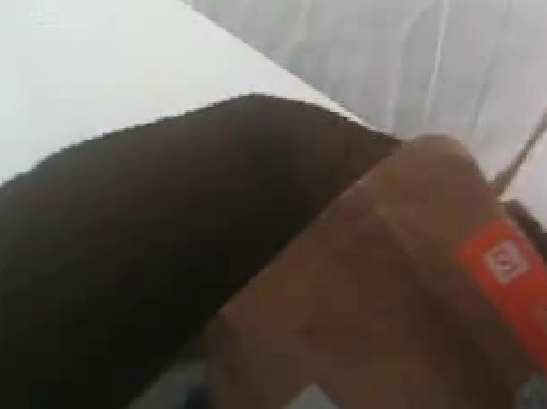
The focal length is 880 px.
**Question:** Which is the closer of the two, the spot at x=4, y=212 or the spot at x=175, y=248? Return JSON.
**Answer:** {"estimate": "spot at x=4, y=212"}

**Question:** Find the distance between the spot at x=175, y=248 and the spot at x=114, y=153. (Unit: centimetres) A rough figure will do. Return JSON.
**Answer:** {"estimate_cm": 3}

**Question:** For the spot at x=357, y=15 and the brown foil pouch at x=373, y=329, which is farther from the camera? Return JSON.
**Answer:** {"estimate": "spot at x=357, y=15"}

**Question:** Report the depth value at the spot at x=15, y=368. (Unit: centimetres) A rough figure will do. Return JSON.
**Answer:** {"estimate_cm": 20}

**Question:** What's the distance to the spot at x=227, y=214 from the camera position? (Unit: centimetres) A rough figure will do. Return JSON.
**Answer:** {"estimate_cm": 22}

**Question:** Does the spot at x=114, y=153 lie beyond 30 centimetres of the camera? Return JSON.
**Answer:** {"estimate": false}

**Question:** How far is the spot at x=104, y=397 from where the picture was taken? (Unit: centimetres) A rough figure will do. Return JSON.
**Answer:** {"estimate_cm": 23}

